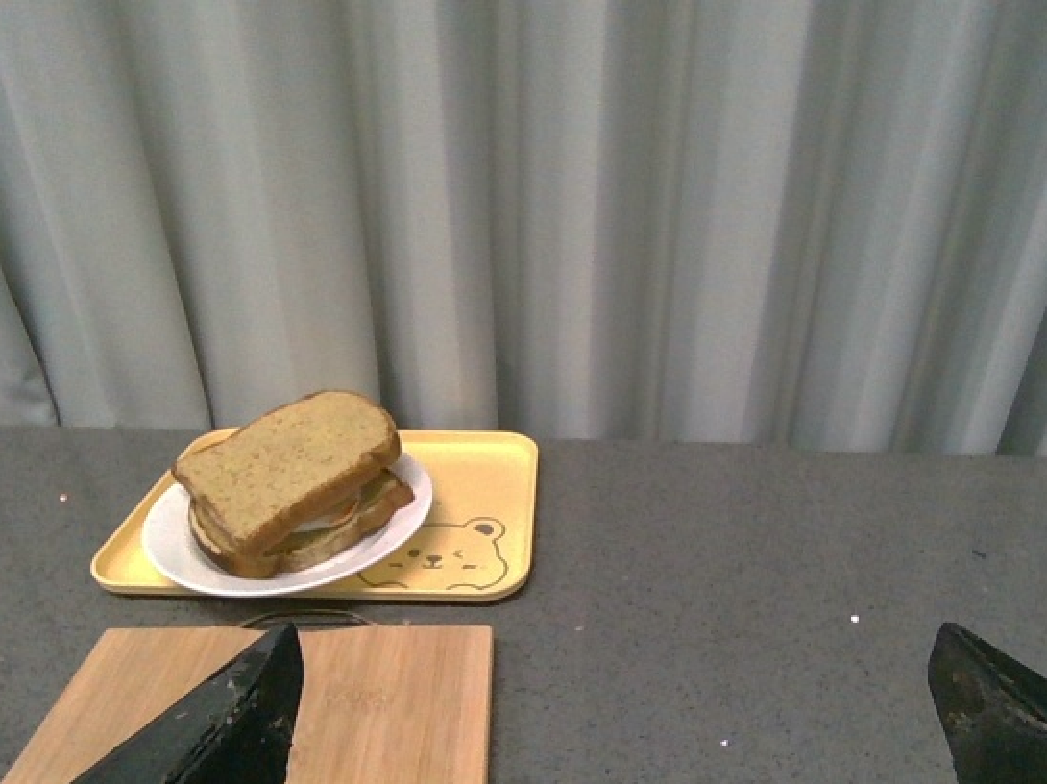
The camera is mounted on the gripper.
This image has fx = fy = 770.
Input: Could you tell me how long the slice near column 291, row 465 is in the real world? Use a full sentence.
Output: The length of the slice near column 291, row 465 is about 5.7in.
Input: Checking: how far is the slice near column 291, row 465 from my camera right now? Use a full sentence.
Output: Along the camera's viewing axis, the slice near column 291, row 465 is 20.4in out.
